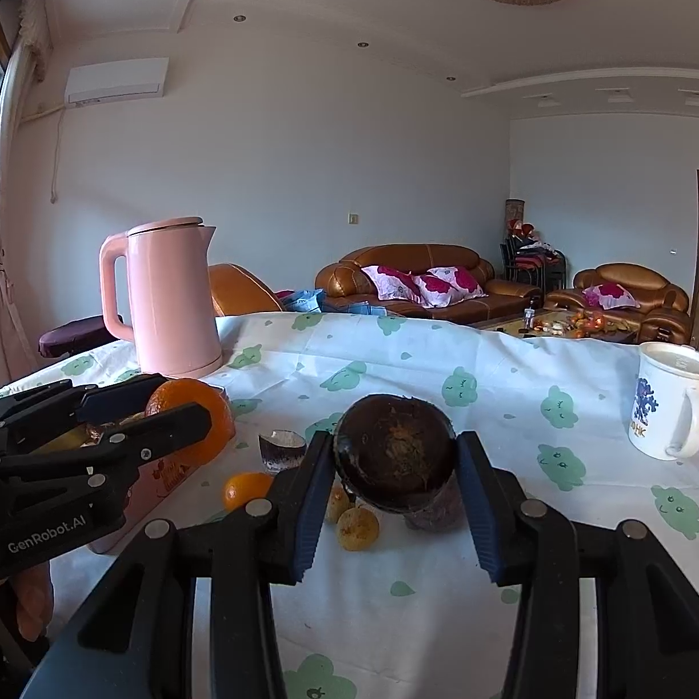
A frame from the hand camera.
**Question:** How much distance separates the camera from the dark brown round fruit located at (393,444)?
**Answer:** 0.107 meters.

**Question:** Do you know how wide the dark brown round fruit located at (393,444) is?
**Answer:** 0.040 meters.

**Question:** How far off is the orange located at (174,393) from whoever took this picture?
**Answer:** 0.150 meters.

